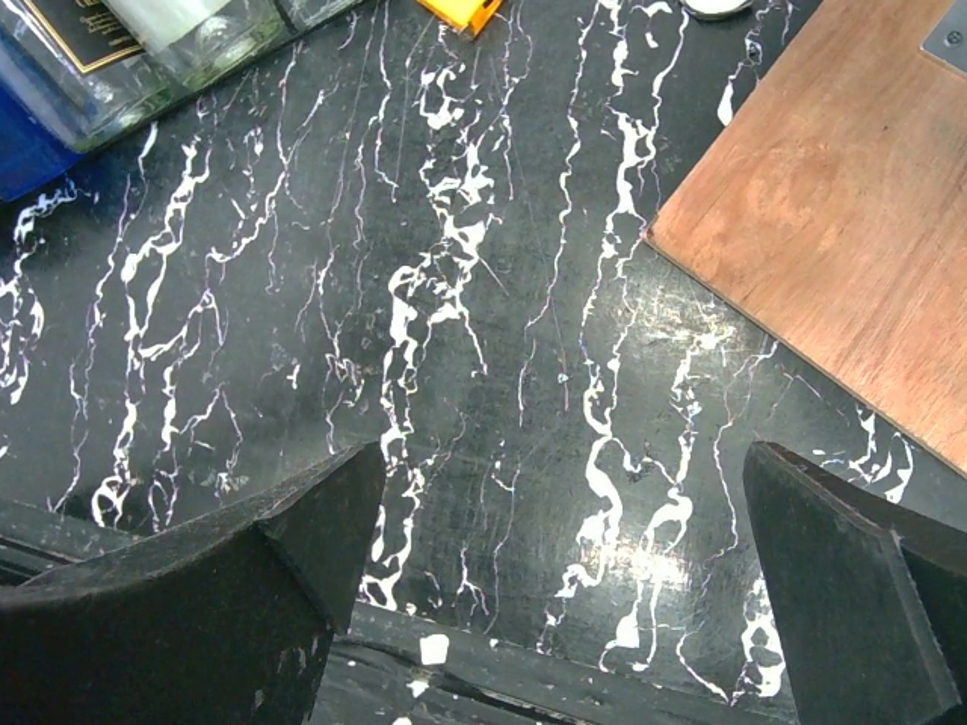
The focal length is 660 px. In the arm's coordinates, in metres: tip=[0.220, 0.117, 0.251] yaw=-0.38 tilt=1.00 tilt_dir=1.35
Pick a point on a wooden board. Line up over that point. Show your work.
Wooden board: at (936, 240)
Spot straight below the gripper: (661, 444)
Offset right in the image ≈ 0.150 m
Offset up in the image ≈ 0.105 m
Image right, in the arm's axes = (cos(yaw), sin(yaw)) = (cos(-0.38), sin(-0.38)) = (0.929, -0.371)
Image up, in the arm's axes = (-sin(yaw), cos(yaw)) = (0.371, 0.929)
Move = offset right * image right + offset up * image up = 0.150 * (0.929, -0.371) + 0.105 * (0.371, 0.929) = (0.178, 0.042) m
Target = tip + move = (0.220, 0.117) + (0.178, 0.042) = (0.398, 0.159) m
Distance to move = sqrt(0.178^2 + 0.042^2) = 0.183 m
Lined up to begin with (within 0.02 m)? 0.183 >= 0.02, so no
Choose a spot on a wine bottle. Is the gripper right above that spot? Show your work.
Wine bottle: at (198, 37)
Spot straight below the gripper: (661, 444)
Offset right in the image ≈ -0.292 m
Offset up in the image ≈ 0.271 m
Image right, in the arm's axes = (cos(yaw), sin(yaw)) = (cos(-0.38), sin(-0.38)) = (0.929, -0.371)
Image up, in the arm's axes = (-sin(yaw), cos(yaw)) = (0.371, 0.929)
Move = offset right * image right + offset up * image up = -0.292 * (0.929, -0.371) + 0.271 * (0.371, 0.929) = (-0.171, 0.360) m
Target = tip + move = (0.220, 0.117) + (-0.171, 0.360) = (0.049, 0.477) m
Distance to move = sqrt((-0.171)^2 + 0.360^2) = 0.399 m
Lined up (within 0.02 m)? 0.399 >= 0.02, so no
